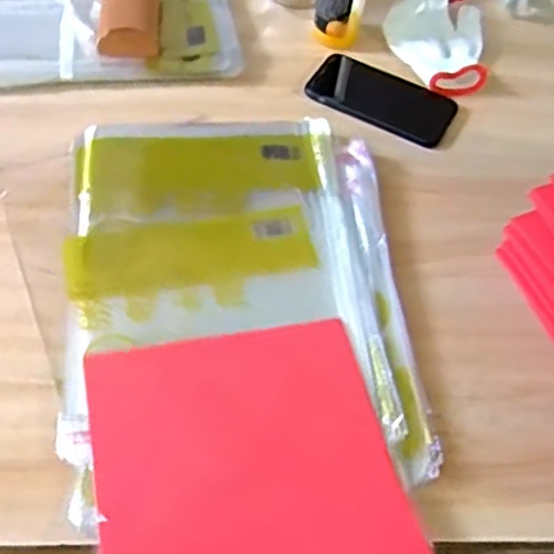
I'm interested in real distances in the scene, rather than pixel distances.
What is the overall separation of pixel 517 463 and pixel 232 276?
264mm

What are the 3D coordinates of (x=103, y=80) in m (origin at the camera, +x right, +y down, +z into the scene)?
(-0.180, -0.204, 0.754)

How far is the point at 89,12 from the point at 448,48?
0.394 metres

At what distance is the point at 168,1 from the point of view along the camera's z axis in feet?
2.680

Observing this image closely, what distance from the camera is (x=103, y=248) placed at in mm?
611

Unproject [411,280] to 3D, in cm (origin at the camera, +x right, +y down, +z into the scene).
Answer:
(11.5, 0.3, 63.9)

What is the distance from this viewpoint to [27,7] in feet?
2.567

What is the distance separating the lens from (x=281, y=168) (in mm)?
686

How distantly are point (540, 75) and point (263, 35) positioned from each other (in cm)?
30.6

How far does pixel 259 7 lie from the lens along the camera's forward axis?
2.790ft

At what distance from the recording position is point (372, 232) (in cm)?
64.7

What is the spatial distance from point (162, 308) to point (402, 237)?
0.230 meters

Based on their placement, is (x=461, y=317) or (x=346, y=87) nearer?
(x=461, y=317)

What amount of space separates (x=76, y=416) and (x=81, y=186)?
231 millimetres

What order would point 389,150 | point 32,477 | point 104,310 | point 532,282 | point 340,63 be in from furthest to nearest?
point 340,63
point 389,150
point 532,282
point 104,310
point 32,477

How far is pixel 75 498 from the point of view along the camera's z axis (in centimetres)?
50.4

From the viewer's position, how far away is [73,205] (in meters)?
0.652

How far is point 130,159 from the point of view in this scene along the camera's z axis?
680mm

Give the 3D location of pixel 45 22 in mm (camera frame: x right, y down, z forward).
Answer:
(-246, -270, 771)

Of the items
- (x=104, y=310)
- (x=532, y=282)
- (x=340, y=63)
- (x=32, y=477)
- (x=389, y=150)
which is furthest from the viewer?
(x=340, y=63)

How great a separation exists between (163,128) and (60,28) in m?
0.170

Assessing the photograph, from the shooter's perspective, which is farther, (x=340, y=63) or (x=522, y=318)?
(x=340, y=63)
